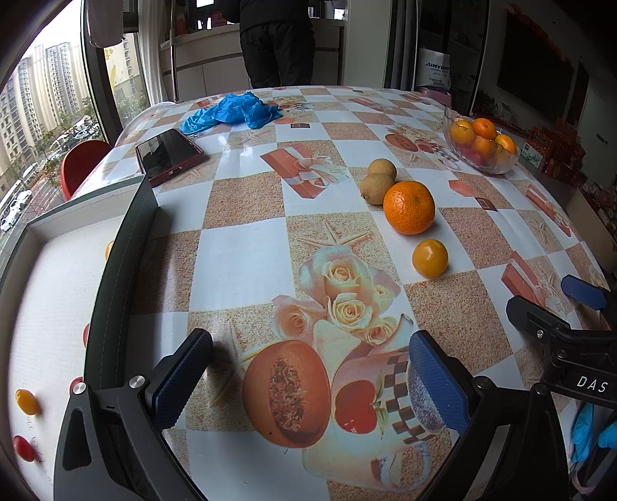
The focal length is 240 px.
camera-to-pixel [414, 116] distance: 35 cm
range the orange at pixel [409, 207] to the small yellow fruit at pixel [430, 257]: 4 cm
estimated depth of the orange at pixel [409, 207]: 14 cm
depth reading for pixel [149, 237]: 16 cm
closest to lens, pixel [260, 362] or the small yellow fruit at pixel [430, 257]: pixel [260, 362]
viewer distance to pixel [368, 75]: 111 cm
